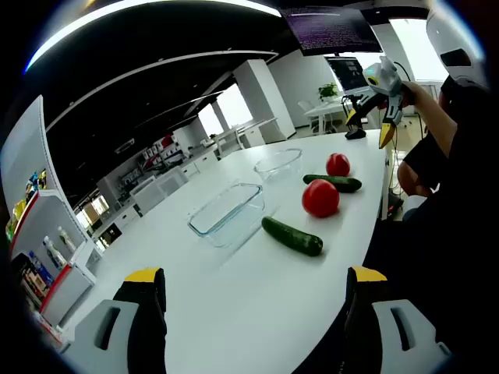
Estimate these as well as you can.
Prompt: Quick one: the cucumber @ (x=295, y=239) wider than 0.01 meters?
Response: yes

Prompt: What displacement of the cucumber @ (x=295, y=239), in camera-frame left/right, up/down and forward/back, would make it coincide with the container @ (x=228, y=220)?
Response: 0.120 meters left, 0.017 meters up, 0.082 meters forward

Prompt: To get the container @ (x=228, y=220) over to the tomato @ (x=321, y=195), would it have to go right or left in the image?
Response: right

